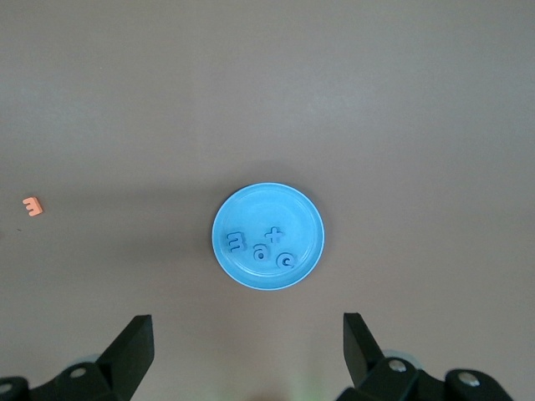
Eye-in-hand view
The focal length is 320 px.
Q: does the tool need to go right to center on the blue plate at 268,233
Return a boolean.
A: true
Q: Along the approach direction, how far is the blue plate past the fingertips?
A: 42.0cm more.
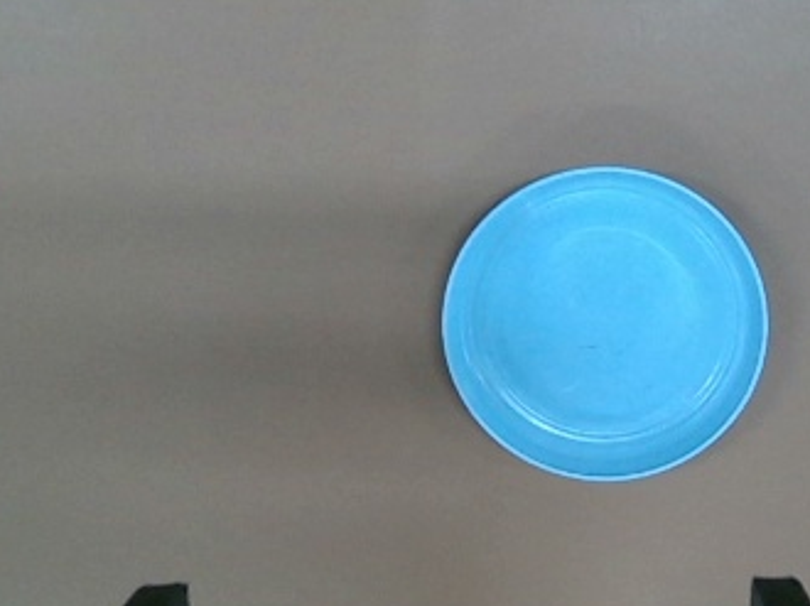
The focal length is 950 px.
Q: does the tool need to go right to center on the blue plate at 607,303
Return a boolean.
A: true
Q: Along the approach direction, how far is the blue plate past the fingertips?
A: 42.9cm more.
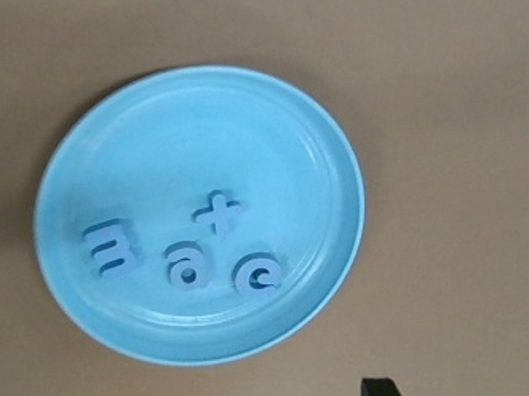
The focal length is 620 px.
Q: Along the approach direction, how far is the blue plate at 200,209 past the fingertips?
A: 22.2cm more.
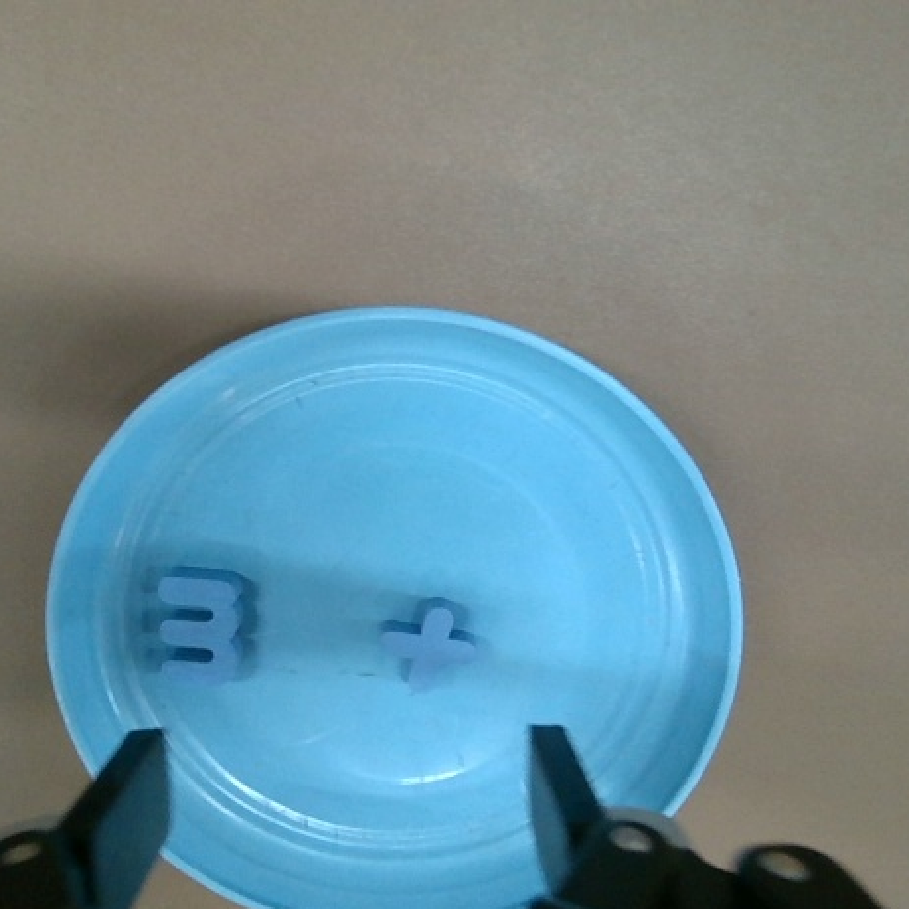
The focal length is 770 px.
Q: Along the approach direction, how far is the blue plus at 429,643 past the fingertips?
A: 7.0cm more.
